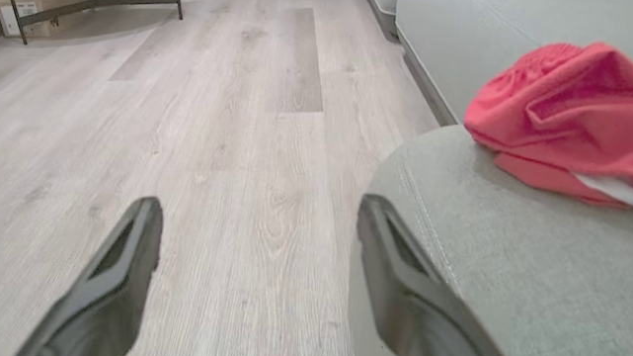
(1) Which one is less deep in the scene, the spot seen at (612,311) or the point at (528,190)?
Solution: spot seen at (612,311)
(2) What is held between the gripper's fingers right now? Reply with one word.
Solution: Nothing
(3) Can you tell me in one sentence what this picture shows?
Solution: Two dark gripper fingers are open above a light wood-look floor, next to grey upholstered furniture with a crumpled pinkish-red cloth item on it.
